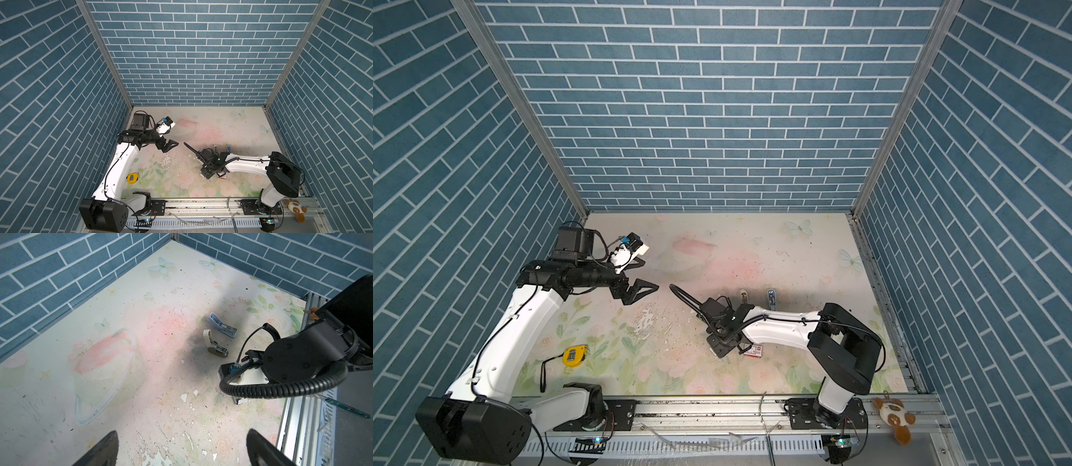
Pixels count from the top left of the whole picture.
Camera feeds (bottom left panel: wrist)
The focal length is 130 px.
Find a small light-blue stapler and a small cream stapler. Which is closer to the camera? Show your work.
Small light-blue stapler: at (222, 326), depth: about 44.6 cm
Small cream stapler: at (214, 345), depth: about 40.2 cm
Compare the depths: 40.2 < 44.6
Answer: small cream stapler
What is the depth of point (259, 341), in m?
0.453
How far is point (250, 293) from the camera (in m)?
0.557
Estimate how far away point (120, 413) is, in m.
0.323
